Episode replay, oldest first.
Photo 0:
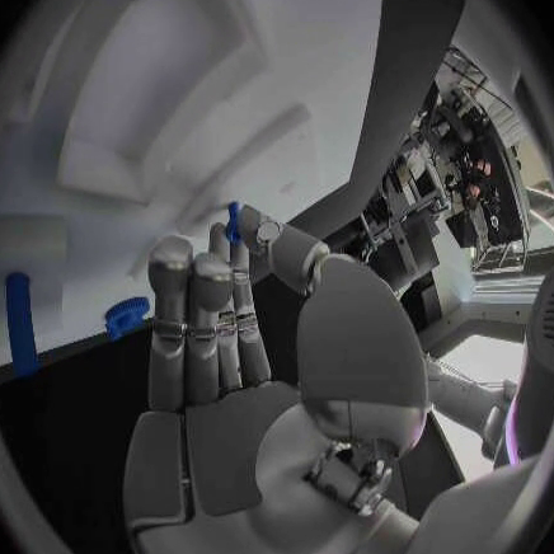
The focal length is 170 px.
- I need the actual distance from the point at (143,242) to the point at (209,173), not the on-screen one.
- That's roughly 67 millimetres.
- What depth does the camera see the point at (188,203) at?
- Looks like 102 millimetres.
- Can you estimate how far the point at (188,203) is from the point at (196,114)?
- About 55 millimetres.
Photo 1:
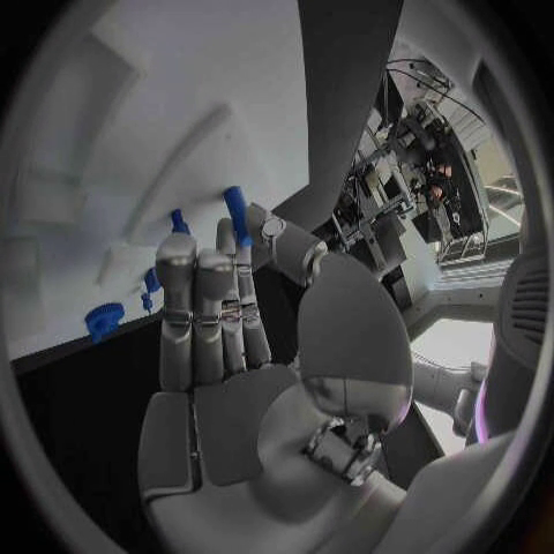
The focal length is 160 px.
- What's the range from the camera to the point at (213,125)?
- Somewhere near 69 millimetres.
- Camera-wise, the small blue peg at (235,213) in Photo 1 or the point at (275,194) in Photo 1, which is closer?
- The small blue peg at (235,213) in Photo 1 is closer to the camera.
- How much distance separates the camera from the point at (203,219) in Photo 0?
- The point at (203,219) in Photo 0 sits about 126 millimetres away.
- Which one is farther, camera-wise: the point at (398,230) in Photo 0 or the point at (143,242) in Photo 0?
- Looks like the point at (398,230) in Photo 0.
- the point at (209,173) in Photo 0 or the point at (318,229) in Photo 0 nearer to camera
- That's the point at (209,173) in Photo 0.
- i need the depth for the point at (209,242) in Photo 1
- The depth is 195 millimetres.
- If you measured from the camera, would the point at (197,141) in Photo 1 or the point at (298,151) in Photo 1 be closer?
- Looks like the point at (197,141) in Photo 1.
